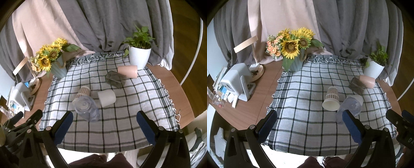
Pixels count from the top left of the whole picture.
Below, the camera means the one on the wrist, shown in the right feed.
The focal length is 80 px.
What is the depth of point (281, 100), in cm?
37.0
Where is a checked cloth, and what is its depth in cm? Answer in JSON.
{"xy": [305, 103], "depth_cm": 35.9}
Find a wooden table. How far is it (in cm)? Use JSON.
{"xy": [246, 113], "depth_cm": 31.0}
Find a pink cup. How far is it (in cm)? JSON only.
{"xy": [367, 81], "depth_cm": 37.9}
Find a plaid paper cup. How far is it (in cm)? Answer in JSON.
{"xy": [331, 99], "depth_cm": 29.5}
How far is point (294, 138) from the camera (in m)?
0.26
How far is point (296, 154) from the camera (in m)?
0.22
